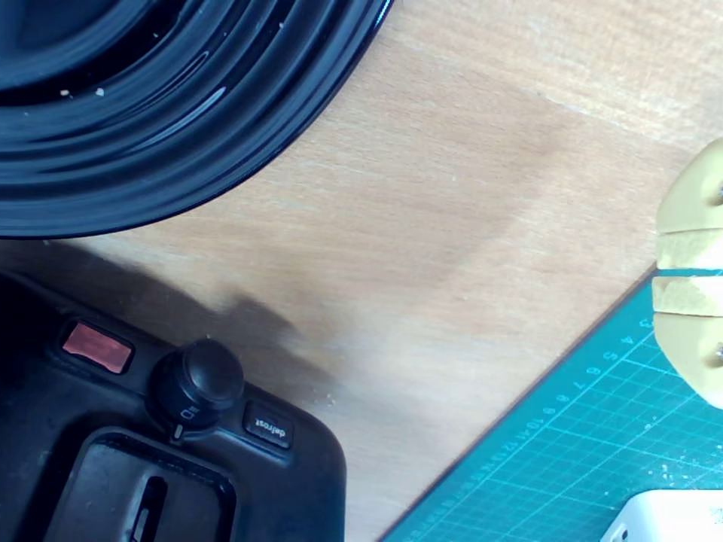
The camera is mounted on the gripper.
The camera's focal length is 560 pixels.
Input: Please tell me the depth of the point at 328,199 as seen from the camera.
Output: roughly 25.9 cm
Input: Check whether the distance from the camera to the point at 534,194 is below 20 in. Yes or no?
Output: yes
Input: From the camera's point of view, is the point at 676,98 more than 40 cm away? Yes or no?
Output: no
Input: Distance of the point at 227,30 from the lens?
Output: roughly 20.0 cm
